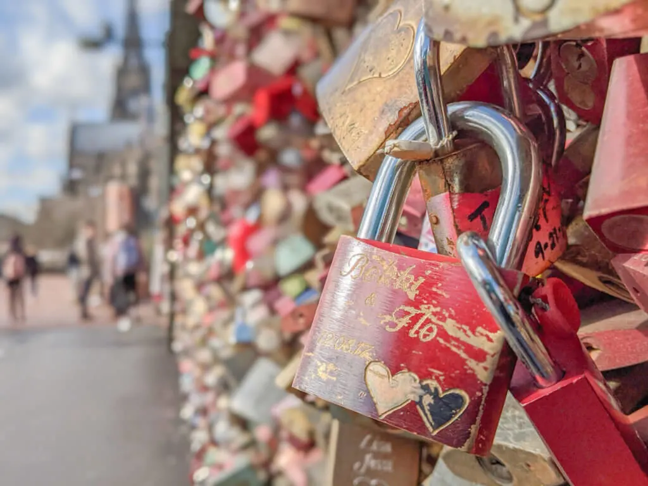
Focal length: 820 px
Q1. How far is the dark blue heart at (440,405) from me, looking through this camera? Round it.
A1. 7 inches

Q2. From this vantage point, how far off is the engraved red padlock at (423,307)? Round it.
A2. 7 inches

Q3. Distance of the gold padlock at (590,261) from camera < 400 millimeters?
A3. Yes

